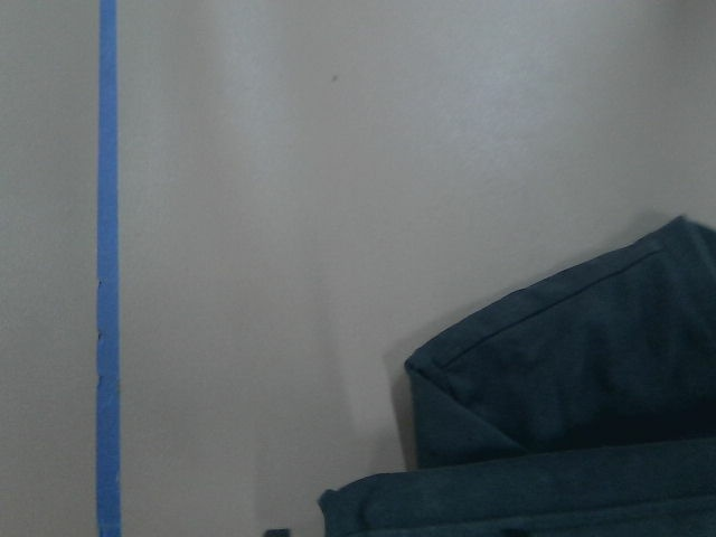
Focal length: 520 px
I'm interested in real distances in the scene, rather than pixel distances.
The distance from pixel (212, 237) to pixel (694, 62) is 28 centimetres.
Between pixel (308, 272) and pixel (649, 383), the distance is 16 centimetres.
Of pixel (694, 62) and pixel (649, 383), the one nearer the lens is pixel (649, 383).
